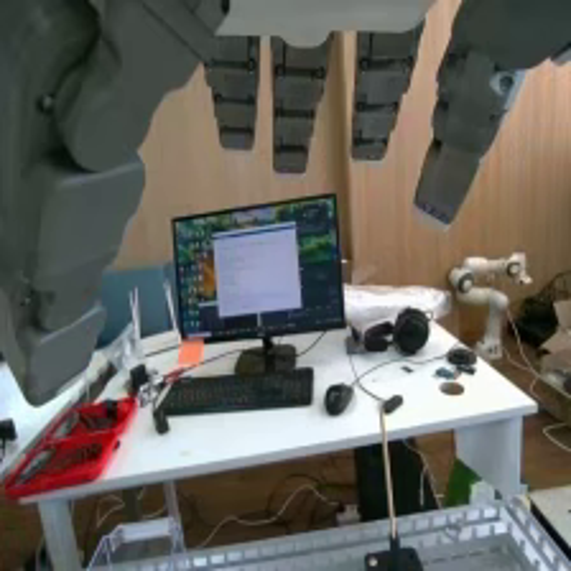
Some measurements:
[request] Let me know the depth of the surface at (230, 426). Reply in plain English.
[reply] The photo places the surface at (230, 426) at a depth of 0.89 m.
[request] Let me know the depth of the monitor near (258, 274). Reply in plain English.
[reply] The photo places the monitor near (258, 274) at a depth of 1.13 m.
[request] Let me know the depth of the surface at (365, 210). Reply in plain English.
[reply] The photo places the surface at (365, 210) at a depth of 2.54 m.
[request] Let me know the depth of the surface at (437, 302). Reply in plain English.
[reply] The photo places the surface at (437, 302) at a depth of 1.22 m.
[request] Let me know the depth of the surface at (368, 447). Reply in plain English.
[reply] The photo places the surface at (368, 447) at a depth of 1.11 m.
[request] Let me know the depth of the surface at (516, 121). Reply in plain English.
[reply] The photo places the surface at (516, 121) at a depth of 2.65 m.
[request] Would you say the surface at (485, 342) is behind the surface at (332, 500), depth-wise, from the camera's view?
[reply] Yes.
